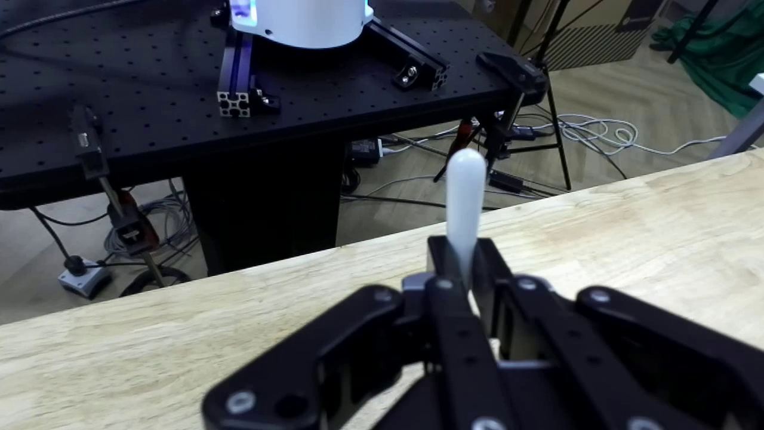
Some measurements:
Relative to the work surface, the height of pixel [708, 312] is 0 mm.
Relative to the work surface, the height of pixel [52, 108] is 69 mm.
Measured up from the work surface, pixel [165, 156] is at 62 mm.
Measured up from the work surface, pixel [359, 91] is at 71 mm.
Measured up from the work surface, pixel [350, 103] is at 70 mm.
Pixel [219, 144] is 64 mm above the work surface.
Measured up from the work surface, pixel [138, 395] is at 0 mm.
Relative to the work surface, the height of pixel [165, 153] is 65 mm.
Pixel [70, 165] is 69 mm above the work surface.
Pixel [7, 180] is 65 mm above the work surface.
